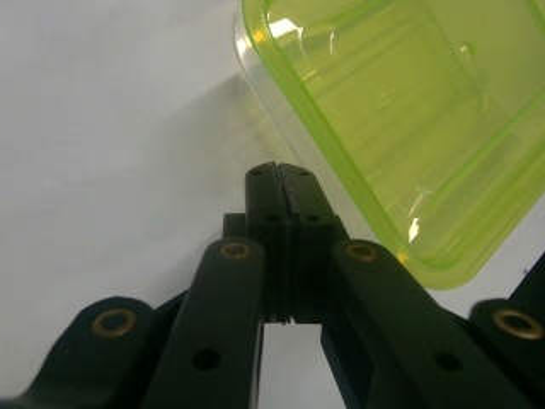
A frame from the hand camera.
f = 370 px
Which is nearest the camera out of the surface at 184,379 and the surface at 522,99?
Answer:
surface at 184,379
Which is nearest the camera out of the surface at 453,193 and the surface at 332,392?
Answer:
surface at 332,392
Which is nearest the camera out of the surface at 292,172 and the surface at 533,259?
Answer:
surface at 292,172
